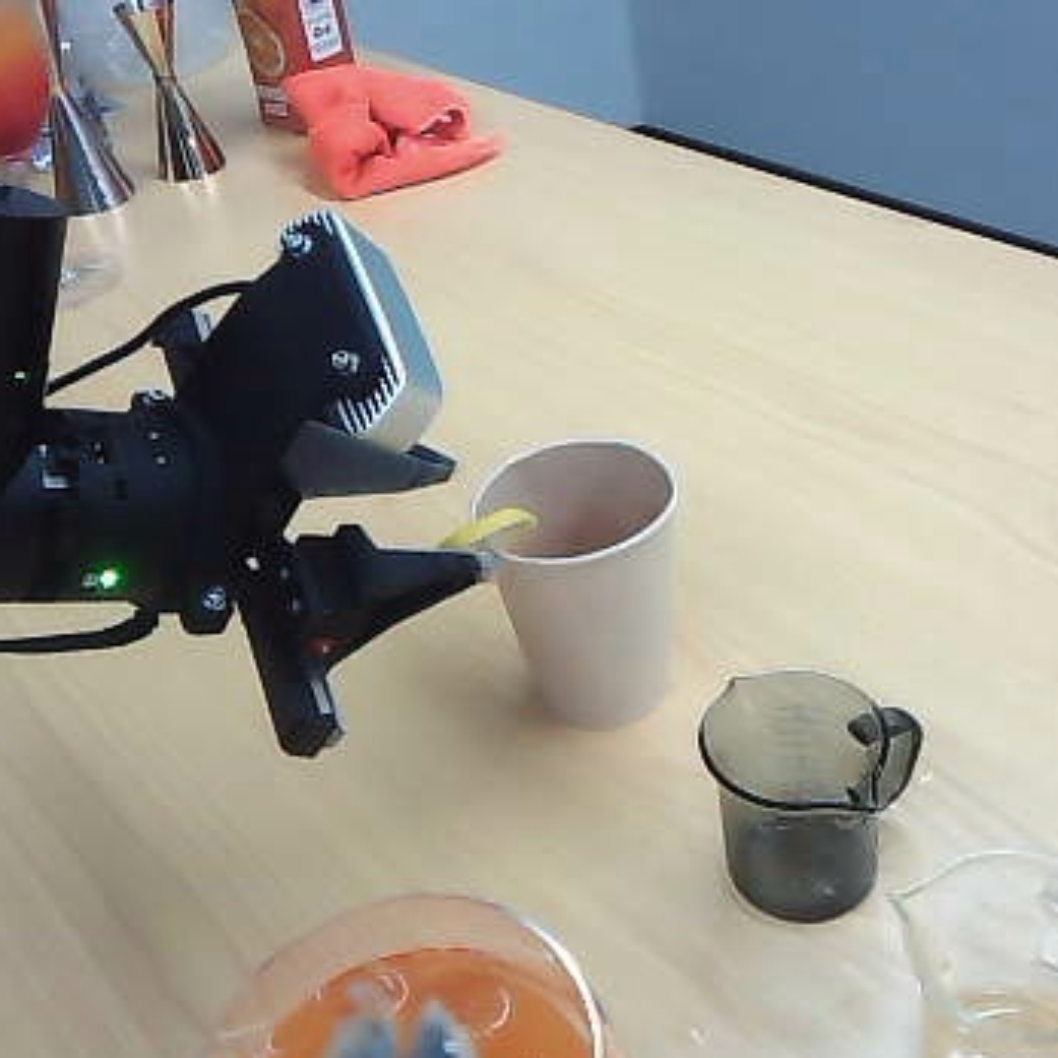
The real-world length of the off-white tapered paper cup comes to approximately 0.11 metres.
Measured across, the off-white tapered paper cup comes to 0.06 metres.
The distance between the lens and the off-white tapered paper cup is 0.48 metres.
